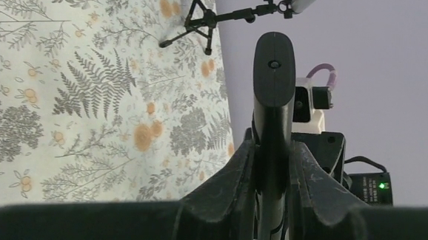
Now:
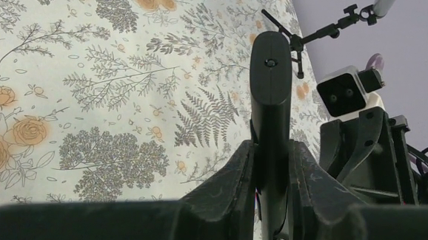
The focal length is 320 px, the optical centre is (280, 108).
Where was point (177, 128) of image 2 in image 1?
[58, 93]
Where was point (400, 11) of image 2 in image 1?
[314, 9]
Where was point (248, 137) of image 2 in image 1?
[143, 111]
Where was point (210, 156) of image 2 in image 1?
[96, 128]
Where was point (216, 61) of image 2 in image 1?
[117, 22]
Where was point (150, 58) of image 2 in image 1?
[31, 4]
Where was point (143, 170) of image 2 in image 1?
[5, 141]
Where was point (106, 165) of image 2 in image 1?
out of view
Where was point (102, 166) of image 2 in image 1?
out of view
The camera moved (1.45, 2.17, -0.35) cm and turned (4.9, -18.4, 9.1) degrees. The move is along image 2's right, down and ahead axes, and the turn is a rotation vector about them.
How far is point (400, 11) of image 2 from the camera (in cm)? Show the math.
In image 1: (314, 9)
Lens distortion: small
Corrected for the turn = (314, 9) rotated by (-4.9, 18.4, -9.1) degrees = (407, 19)
Parallax in y = 19 − 11 = 8 px, too small to triangulate
Depth ≈ 78.2 cm
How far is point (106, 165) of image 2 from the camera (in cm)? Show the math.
In image 1: out of view, so can't triangulate
Depth ≈ 35.8 cm
